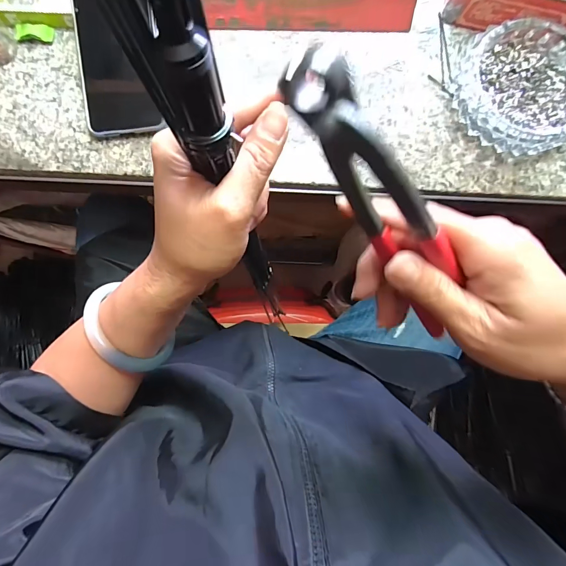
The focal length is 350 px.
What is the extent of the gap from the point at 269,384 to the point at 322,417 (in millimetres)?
64

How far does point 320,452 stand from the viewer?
0.28m

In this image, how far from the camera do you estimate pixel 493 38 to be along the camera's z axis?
0.33 m

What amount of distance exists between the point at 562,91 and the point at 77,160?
1.538ft

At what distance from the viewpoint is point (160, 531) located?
0.18 m

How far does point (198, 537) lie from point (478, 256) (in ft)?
0.64

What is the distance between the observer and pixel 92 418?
246 mm

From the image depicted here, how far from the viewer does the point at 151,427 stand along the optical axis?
0.802ft

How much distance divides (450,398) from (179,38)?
118.6 cm

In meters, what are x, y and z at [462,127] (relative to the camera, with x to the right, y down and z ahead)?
(0.173, -0.155, 0.350)

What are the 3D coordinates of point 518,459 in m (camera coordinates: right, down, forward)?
(0.599, 0.450, 0.994)

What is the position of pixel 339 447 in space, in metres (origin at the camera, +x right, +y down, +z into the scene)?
(0.042, 0.129, 0.290)

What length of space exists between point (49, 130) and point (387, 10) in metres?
0.35

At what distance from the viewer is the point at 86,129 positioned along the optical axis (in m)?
0.31

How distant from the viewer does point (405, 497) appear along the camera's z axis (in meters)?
0.24

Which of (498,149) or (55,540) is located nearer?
(55,540)

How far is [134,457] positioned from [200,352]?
186 mm

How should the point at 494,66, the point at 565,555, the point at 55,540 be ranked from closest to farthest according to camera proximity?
1. the point at 55,540
2. the point at 565,555
3. the point at 494,66

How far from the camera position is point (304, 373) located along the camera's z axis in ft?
1.28

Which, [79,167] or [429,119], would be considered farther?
[429,119]

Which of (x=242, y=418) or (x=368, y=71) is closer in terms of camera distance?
(x=242, y=418)

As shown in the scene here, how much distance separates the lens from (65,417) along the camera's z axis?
23.8 centimetres

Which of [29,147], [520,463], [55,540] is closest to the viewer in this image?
[55,540]
